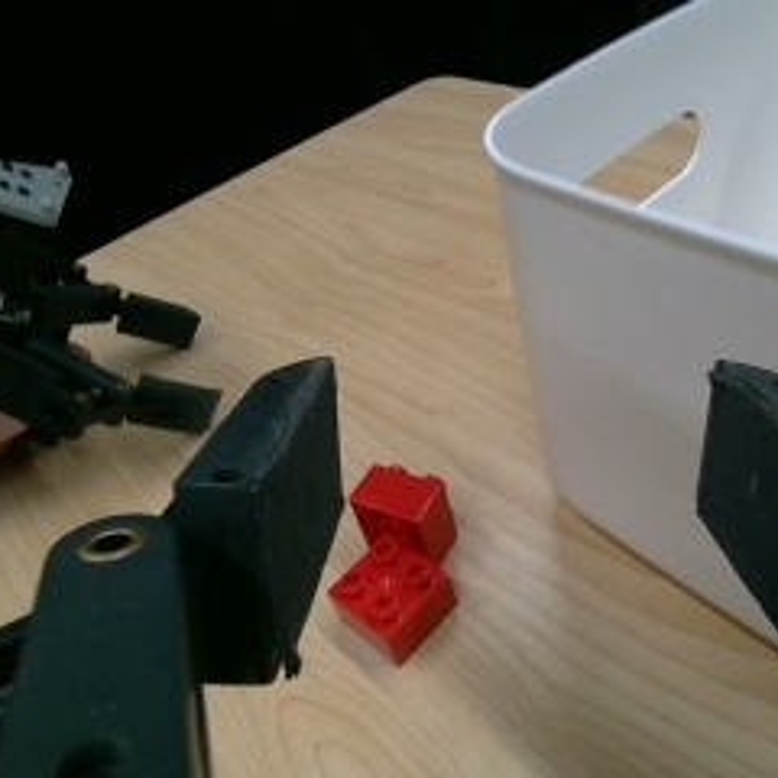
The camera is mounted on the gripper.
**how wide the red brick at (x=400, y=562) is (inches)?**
1.4 inches

